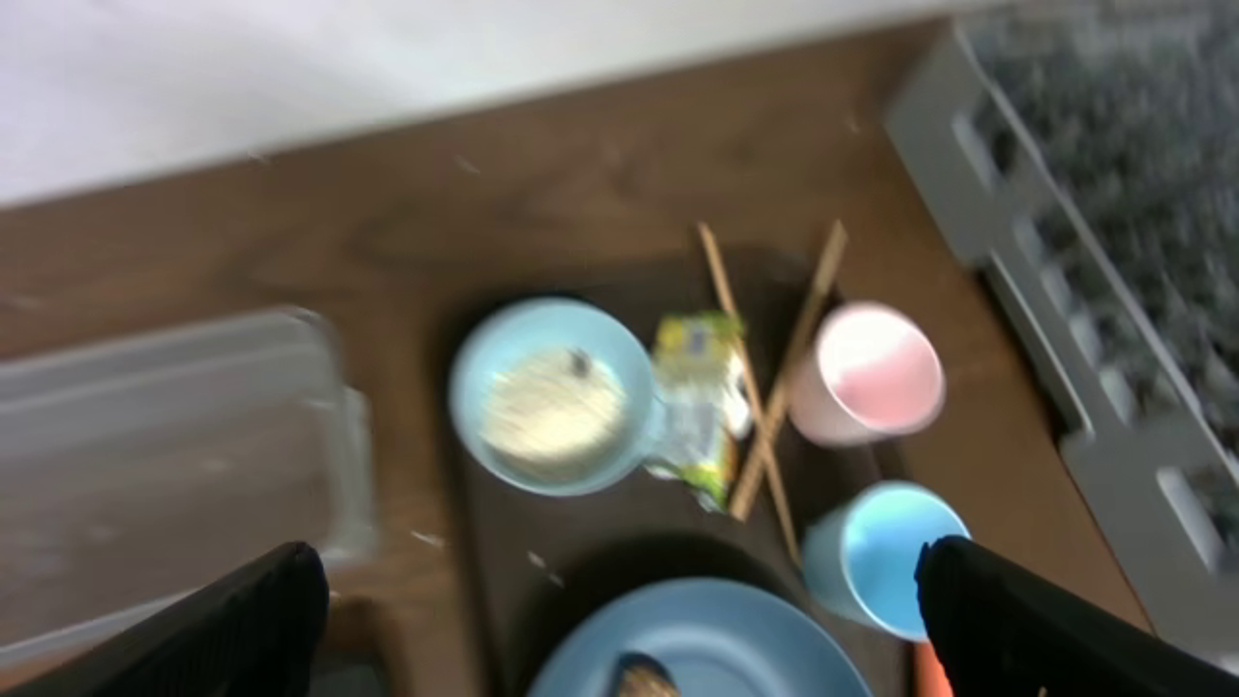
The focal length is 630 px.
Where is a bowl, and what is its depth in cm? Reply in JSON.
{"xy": [539, 326], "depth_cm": 40.1}
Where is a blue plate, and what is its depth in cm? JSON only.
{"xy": [738, 645], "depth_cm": 37.4}
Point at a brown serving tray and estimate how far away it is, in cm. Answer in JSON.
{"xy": [562, 552], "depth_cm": 39.0}
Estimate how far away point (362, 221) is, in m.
0.458
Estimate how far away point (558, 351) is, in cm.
41.7
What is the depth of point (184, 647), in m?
0.066
